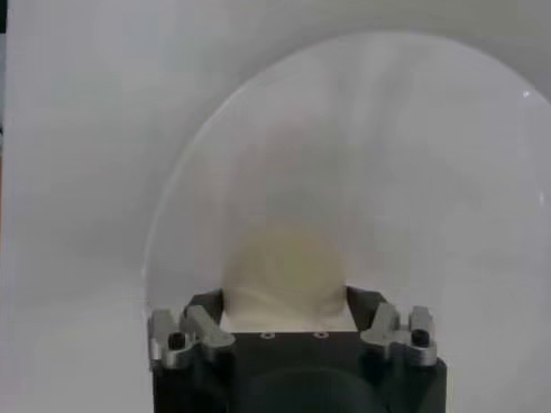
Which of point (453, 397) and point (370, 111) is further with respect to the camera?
point (453, 397)

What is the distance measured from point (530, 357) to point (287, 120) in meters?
0.25

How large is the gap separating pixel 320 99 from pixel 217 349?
0.15 meters

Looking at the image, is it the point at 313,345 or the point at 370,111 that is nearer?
the point at 313,345

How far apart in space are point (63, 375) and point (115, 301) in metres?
0.06

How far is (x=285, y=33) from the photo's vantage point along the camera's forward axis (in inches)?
9.31

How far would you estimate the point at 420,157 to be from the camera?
247 mm

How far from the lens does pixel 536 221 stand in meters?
0.27

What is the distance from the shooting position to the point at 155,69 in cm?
22.4

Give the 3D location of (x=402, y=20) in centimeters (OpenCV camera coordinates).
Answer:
(8.5, -12.4, 25.0)

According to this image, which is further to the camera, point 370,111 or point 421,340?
point 370,111

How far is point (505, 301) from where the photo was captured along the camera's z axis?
26.7 cm

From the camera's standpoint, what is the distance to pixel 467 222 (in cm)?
25.8

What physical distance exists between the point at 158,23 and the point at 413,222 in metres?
0.21

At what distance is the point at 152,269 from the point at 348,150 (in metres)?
0.14

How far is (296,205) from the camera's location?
23.4 centimetres

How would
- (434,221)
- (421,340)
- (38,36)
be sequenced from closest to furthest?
(421,340), (38,36), (434,221)

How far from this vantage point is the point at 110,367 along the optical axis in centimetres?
22.7

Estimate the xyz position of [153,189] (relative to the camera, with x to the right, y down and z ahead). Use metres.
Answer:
(-0.075, -0.011, 0.227)

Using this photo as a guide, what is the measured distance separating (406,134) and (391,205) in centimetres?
4.8

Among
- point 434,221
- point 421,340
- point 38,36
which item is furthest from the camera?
point 434,221

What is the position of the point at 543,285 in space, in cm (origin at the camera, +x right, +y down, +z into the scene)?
(19.6, 5.8, 27.0)

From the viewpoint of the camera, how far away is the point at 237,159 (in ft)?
0.71
